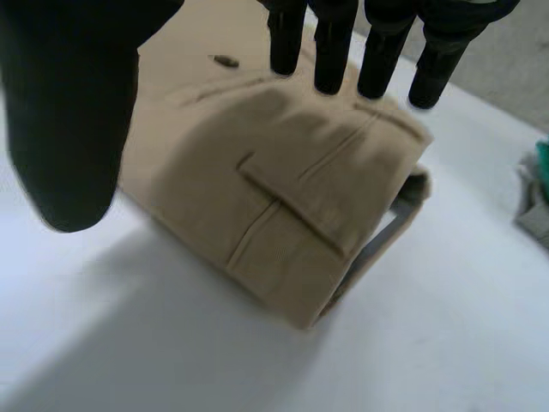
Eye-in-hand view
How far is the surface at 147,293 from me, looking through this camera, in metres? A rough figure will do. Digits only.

0.13

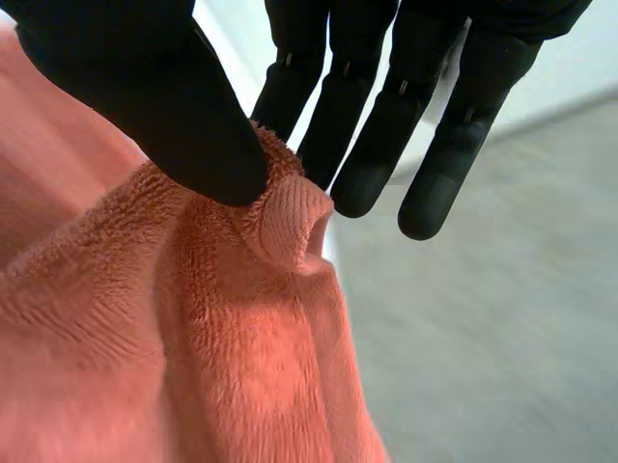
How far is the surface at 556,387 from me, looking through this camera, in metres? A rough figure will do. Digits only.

0.53

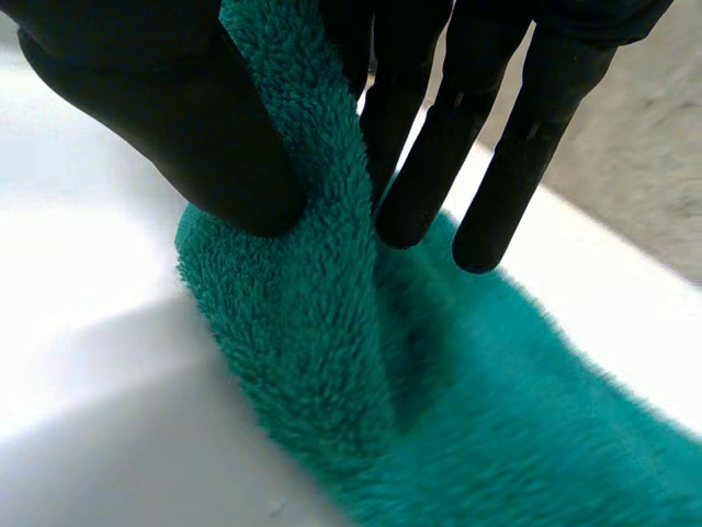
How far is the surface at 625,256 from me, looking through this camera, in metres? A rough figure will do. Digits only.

0.49

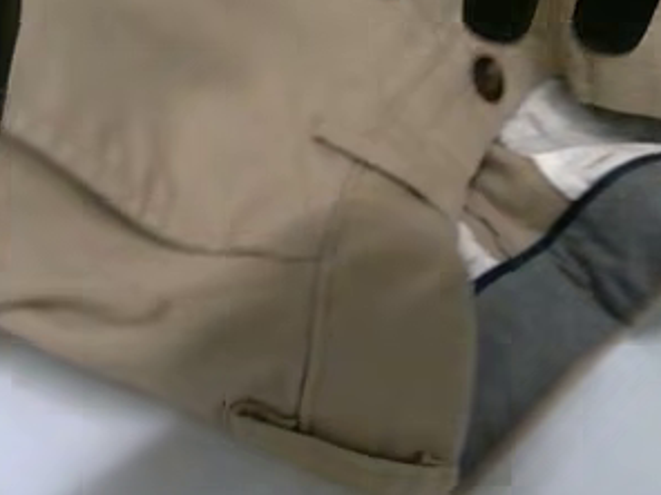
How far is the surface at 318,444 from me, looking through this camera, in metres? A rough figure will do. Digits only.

0.23

